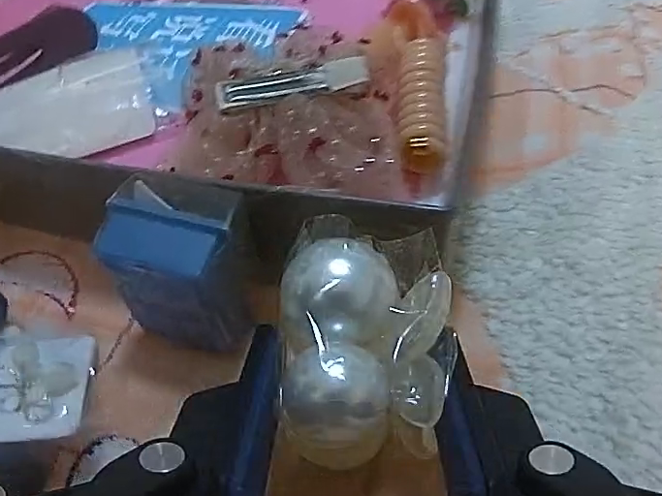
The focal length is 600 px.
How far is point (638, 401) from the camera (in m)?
0.128
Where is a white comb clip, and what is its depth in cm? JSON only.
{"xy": [341, 75], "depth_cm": 18.1}
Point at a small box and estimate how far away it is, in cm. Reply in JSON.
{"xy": [174, 263], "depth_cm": 12.4}
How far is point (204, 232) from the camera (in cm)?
12.7
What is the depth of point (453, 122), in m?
0.200
